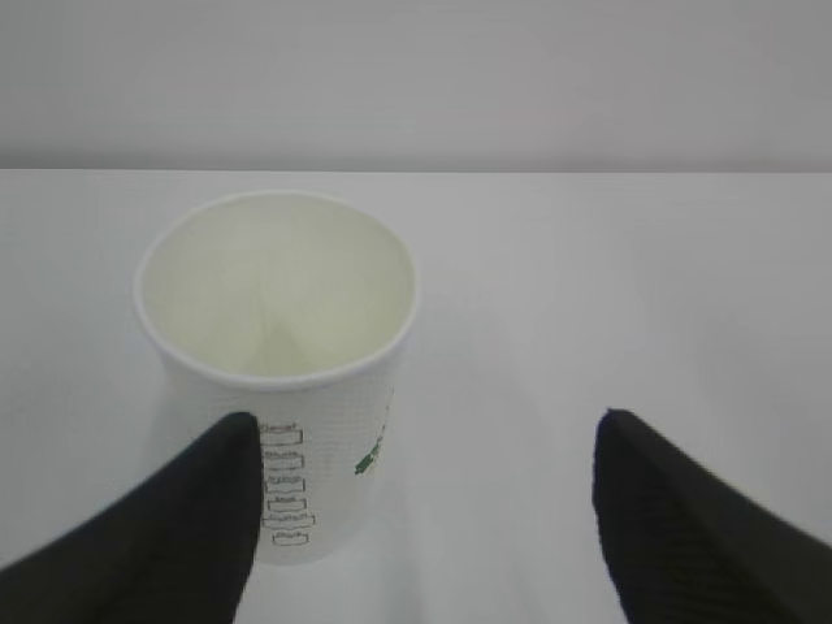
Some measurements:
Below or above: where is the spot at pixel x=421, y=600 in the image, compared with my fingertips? below
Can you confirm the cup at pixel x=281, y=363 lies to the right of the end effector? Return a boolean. false
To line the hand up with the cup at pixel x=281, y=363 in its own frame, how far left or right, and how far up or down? left 5.8 cm, then down 4.8 cm
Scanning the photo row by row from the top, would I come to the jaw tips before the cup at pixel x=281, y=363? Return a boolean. false
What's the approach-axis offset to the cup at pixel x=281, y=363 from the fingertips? 13.1 cm
